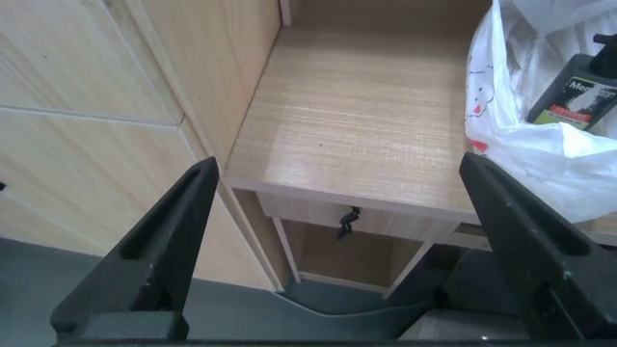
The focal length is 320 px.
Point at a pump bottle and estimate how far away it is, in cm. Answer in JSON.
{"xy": [578, 92], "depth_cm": 33.5}
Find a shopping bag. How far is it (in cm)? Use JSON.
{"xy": [540, 153], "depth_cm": 25.7}
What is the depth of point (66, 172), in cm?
41.1
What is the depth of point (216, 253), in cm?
63.2
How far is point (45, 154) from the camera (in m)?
0.380
